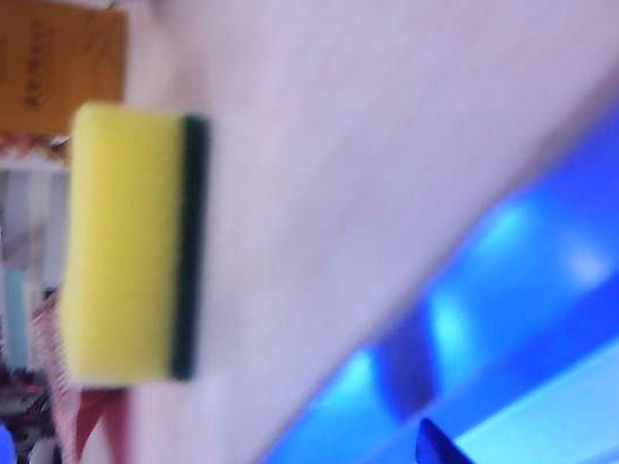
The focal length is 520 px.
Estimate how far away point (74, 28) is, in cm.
33.3
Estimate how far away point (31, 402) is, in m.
1.15
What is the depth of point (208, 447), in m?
0.13
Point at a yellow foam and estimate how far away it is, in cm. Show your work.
Pixel: (119, 293)
Edge pixels: (111, 385), (131, 110)
Apparent size = √((131 − 111)² + (385 − 110)²) = 276 px
Real size ≈ 7.2 cm
Depth = focal length × real size ÷ apparent size = 520 × 7.2 ÷ 276 = 13.6 cm
